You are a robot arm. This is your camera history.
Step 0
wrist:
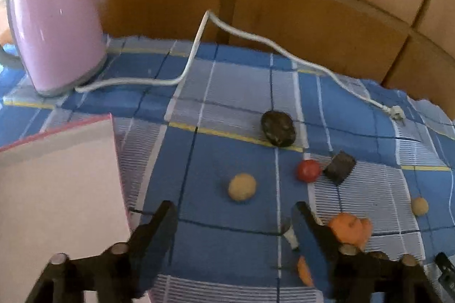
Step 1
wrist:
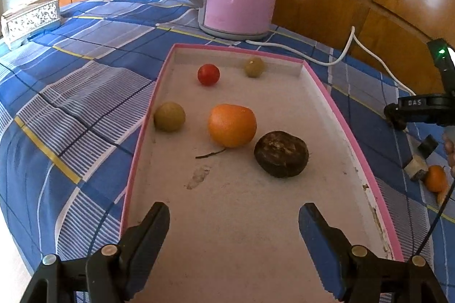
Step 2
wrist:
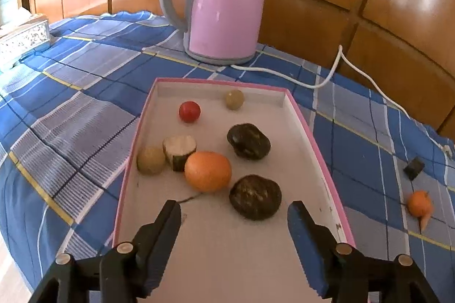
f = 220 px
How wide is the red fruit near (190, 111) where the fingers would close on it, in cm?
2.7
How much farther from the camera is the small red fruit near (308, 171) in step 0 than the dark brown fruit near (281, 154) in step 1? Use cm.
5.5
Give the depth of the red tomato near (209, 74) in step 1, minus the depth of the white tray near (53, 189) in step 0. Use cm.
7.4
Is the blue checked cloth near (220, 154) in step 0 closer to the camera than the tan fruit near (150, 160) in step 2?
nope
